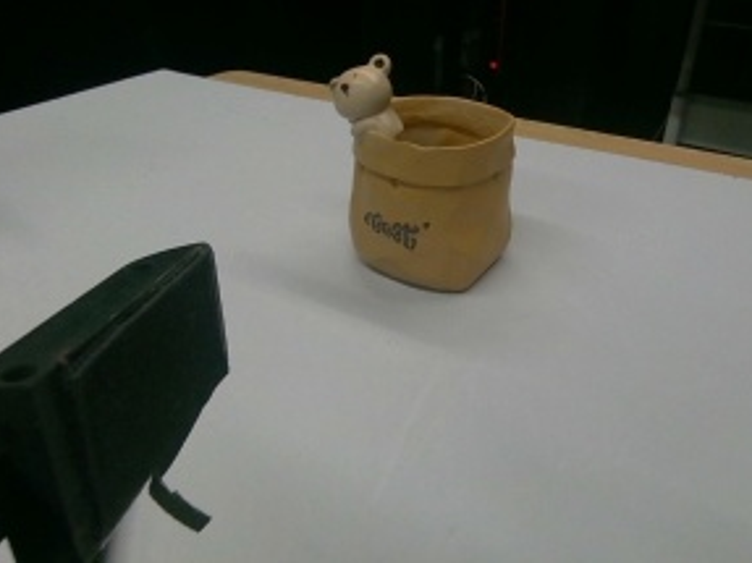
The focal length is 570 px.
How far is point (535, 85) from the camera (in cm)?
180.1
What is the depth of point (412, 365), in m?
0.241
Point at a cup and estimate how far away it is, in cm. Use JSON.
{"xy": [433, 197], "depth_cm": 25.3}
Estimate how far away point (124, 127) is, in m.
0.483
